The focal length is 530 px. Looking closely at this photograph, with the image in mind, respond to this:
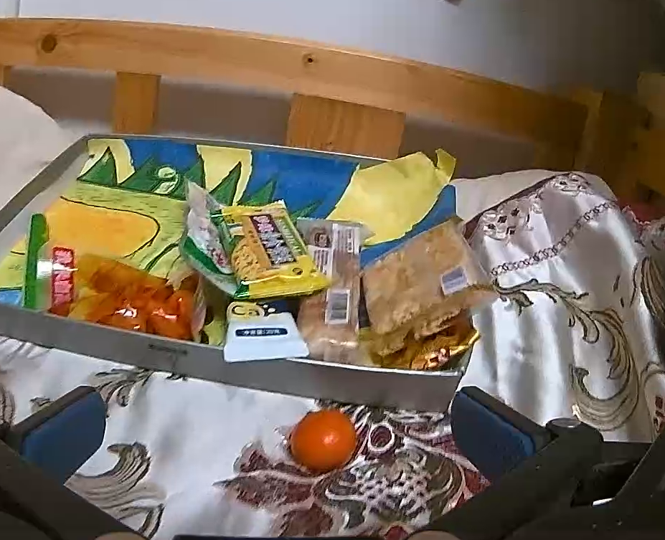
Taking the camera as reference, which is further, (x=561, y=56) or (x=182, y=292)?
(x=561, y=56)

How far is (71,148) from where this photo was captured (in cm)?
46.8

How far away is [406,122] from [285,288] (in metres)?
0.299

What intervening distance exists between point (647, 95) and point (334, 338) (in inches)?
19.35

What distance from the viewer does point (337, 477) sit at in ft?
0.804

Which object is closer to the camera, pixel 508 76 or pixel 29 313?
pixel 29 313

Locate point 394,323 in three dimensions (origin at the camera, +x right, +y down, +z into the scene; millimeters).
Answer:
(36, 31, 308)

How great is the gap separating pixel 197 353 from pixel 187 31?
1.181ft

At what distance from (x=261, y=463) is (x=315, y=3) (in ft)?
1.612

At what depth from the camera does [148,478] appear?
9.39 inches

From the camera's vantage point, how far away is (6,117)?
1.539 feet

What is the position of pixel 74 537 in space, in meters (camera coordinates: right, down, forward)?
(-0.030, 0.033, 0.054)

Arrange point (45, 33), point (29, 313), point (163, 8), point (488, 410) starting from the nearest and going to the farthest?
point (488, 410) → point (29, 313) → point (45, 33) → point (163, 8)

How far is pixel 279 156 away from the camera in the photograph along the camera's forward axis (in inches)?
19.26

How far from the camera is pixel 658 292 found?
0.279 metres

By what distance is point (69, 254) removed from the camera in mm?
292

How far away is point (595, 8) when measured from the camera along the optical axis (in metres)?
0.549

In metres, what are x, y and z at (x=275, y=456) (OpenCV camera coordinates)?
(-0.029, 0.099, 0.272)

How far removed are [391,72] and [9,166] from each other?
15.66 inches

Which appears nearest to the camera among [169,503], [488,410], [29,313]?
[488,410]

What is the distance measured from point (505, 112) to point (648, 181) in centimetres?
17.3

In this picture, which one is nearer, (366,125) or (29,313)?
(29,313)

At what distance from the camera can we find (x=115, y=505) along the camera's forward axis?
218mm
